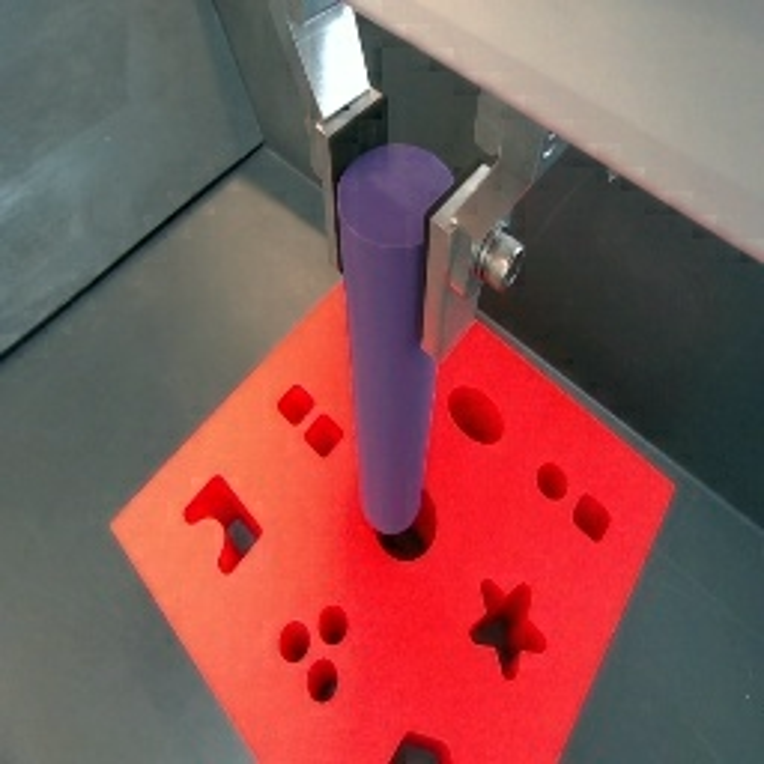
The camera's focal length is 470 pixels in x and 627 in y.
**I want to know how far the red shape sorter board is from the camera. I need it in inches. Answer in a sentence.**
From the viewpoint of this photo, the red shape sorter board is 10.4 inches away.

